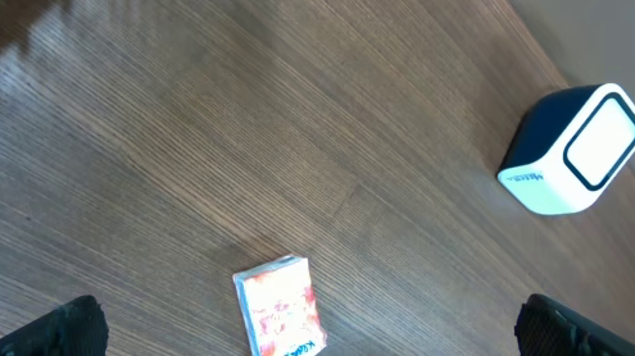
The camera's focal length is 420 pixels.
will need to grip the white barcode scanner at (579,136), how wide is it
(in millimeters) 144 millimeters.
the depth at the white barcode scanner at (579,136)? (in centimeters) 39.2 centimeters.
